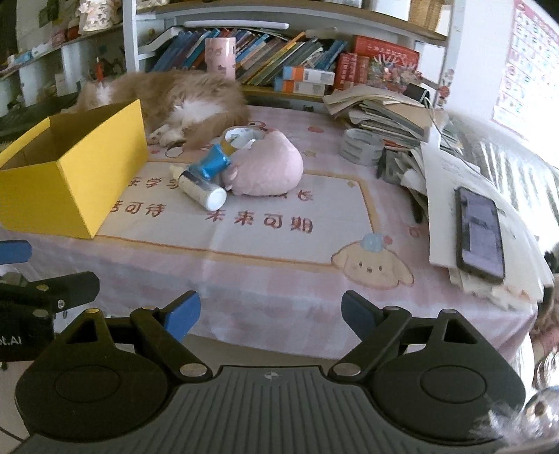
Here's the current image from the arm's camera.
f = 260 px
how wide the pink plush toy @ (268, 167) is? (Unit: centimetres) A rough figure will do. 10 cm
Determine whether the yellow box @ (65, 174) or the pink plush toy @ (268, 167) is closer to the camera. the yellow box
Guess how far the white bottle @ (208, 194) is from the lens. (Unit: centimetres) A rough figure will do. 31 cm
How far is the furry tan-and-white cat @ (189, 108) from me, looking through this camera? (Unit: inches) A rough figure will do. 19 in
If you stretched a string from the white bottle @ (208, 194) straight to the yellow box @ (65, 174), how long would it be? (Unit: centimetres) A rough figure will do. 18 cm
